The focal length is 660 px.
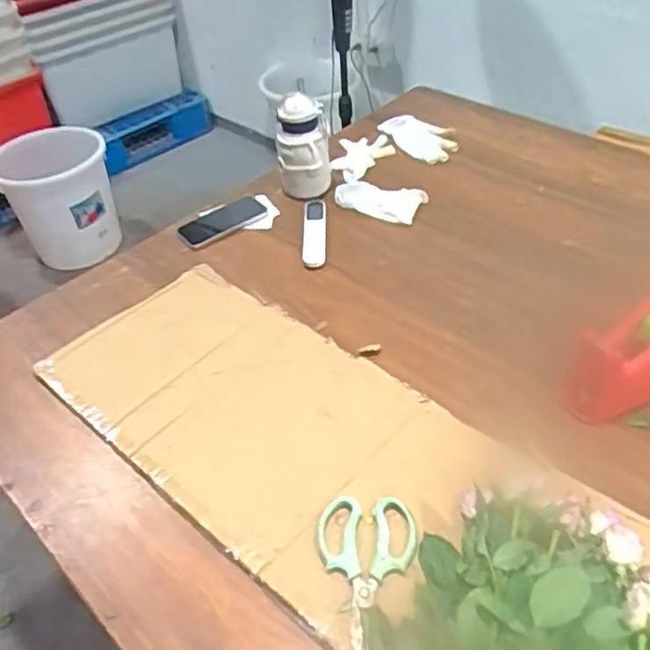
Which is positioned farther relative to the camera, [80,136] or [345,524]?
[80,136]

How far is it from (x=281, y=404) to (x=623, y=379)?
433 millimetres

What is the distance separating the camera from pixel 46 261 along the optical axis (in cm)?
251.0

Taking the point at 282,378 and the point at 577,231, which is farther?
the point at 577,231

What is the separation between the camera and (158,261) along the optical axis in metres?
1.124

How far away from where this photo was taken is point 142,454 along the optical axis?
2.692ft

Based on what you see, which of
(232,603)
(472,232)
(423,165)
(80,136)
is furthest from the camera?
(80,136)

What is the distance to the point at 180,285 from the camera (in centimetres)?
105.3

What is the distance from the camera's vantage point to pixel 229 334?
951 mm

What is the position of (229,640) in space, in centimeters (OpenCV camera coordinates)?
(-9.1, 30.2, 63.3)

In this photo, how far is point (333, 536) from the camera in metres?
0.694

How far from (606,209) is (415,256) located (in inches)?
17.61

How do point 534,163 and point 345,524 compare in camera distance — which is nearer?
point 345,524

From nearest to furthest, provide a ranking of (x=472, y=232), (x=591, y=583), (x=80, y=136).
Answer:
1. (x=591, y=583)
2. (x=472, y=232)
3. (x=80, y=136)

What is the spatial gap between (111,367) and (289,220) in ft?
1.685

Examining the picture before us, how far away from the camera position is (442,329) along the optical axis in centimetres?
97.7

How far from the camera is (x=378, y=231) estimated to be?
1204 mm

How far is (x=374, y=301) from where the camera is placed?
3.371 feet

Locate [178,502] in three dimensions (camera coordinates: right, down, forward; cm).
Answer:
(-16.7, 20.3, 75.6)

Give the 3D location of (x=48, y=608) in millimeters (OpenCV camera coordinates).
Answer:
(-586, 600, 1404)

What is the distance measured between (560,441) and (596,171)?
0.856 meters

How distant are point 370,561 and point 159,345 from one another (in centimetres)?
42.9

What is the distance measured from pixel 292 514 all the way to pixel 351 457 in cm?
10.6
